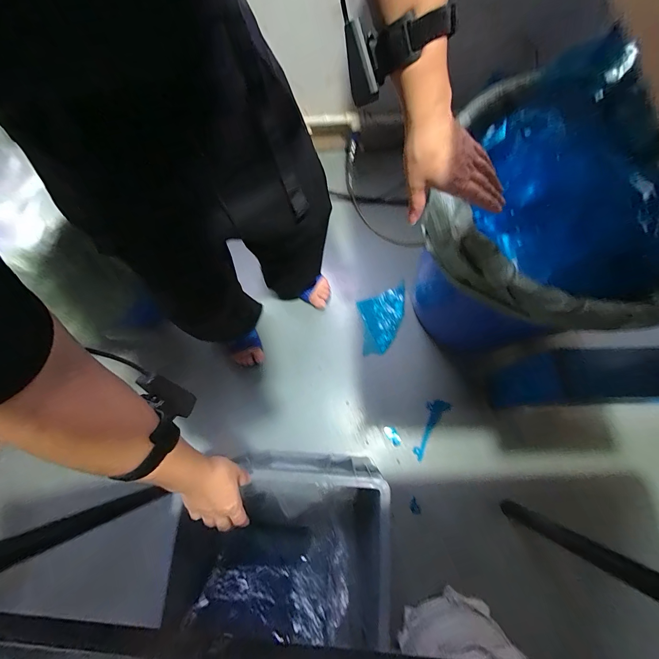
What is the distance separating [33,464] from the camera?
0.85 meters

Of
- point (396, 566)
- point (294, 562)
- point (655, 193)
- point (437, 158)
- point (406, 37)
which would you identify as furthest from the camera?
point (396, 566)

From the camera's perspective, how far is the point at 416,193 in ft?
1.23

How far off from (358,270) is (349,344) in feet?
0.77

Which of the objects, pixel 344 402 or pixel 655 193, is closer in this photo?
pixel 655 193

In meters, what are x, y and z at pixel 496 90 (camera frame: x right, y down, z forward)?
(0.277, -0.396, 0.499)

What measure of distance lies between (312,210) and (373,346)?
1.518 ft

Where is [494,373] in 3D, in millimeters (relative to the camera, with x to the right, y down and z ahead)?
(425, 112, 773)

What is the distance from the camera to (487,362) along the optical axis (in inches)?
31.27

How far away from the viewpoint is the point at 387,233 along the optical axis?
0.94 metres

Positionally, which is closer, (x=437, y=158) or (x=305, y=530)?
(x=437, y=158)

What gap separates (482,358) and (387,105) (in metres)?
0.76

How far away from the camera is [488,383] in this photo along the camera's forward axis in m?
0.79

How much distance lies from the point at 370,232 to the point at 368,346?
1.216ft

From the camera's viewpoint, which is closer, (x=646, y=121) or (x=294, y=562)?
(x=646, y=121)

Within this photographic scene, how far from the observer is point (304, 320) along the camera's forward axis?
89.6 centimetres

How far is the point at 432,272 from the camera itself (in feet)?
2.75

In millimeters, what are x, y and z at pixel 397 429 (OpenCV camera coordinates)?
(183, 269, 805)

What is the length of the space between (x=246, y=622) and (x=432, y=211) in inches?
31.59

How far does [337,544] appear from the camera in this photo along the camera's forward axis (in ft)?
2.30

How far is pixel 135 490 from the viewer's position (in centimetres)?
98.0

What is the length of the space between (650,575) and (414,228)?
0.82 m

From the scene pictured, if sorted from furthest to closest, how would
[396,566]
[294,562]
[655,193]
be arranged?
[396,566] > [294,562] > [655,193]
